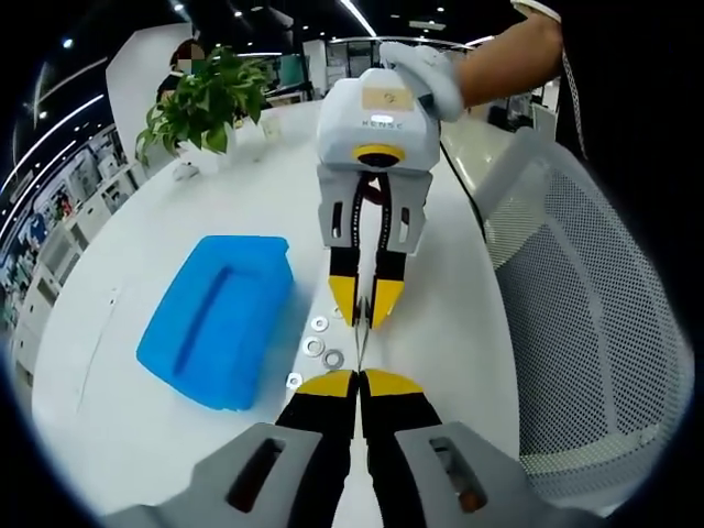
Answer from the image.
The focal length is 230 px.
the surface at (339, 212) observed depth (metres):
0.170
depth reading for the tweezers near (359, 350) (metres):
0.194
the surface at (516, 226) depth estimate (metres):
0.270
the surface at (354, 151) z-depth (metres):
0.108
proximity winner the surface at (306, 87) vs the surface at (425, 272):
surface at (425, 272)
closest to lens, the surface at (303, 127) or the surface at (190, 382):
surface at (190, 382)
